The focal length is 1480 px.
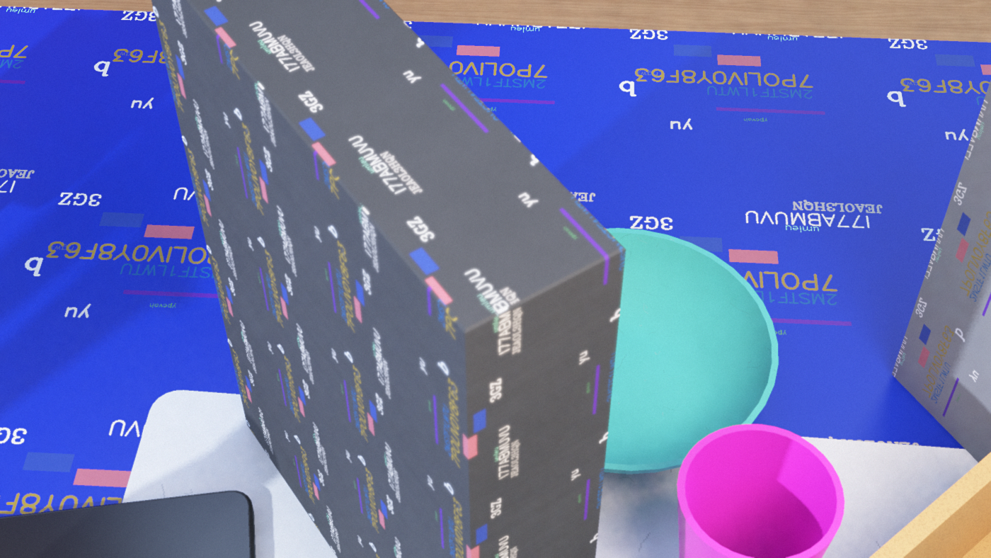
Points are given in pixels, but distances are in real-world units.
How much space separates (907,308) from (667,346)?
129 millimetres

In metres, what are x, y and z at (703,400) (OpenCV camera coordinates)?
(0.101, 0.059, 0.717)

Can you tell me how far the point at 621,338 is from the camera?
0.743m

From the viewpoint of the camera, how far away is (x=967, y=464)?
69.9cm

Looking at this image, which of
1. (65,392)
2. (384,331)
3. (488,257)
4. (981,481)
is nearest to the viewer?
(488,257)

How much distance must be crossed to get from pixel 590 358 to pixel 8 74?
56.2 centimetres

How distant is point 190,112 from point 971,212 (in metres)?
0.327

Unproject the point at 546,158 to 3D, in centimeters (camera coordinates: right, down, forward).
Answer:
(2.8, -6.8, 83.3)

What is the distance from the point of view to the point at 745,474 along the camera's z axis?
62.0 centimetres

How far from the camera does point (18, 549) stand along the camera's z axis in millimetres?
661

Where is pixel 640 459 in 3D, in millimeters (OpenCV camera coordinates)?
(68, 84, 689)

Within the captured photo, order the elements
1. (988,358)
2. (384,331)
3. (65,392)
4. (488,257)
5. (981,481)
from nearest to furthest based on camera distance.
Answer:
(488,257)
(384,331)
(981,481)
(988,358)
(65,392)

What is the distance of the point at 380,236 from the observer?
16.33 inches

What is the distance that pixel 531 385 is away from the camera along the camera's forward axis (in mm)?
429

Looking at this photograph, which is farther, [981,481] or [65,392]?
[65,392]

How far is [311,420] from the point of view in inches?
23.25

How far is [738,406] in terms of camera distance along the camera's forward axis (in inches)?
27.40

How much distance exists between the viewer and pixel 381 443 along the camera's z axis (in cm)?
51.2

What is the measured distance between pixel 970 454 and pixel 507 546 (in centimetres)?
30.8

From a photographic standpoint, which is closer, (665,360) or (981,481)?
(981,481)

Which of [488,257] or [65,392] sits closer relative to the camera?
[488,257]

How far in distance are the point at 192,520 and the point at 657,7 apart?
156.7 cm

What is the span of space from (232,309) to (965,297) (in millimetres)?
321
